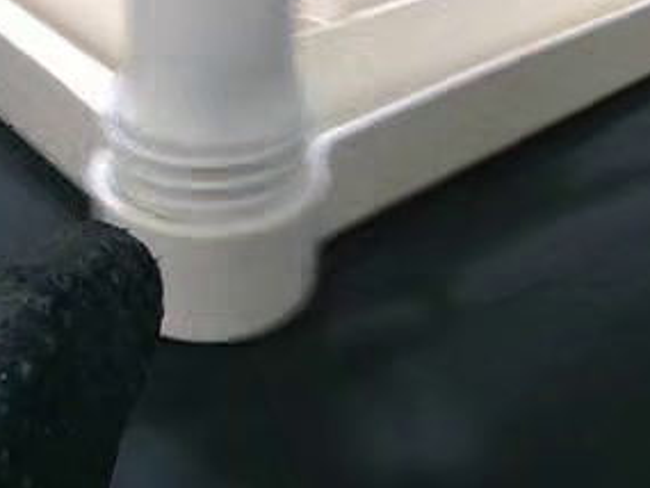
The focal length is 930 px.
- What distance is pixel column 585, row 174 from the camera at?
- 11.8 inches
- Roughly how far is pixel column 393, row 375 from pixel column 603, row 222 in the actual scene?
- 3.8 inches
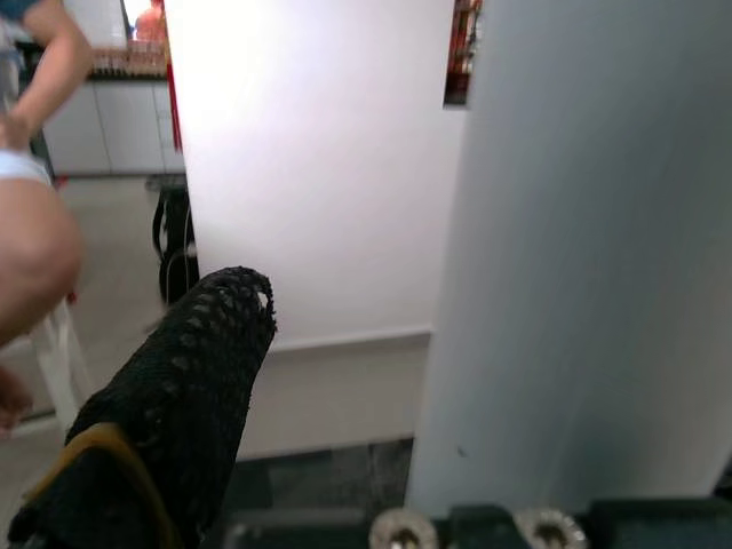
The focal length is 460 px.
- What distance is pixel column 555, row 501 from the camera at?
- 2.5 inches
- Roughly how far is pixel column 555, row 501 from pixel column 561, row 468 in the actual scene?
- 0.2 inches
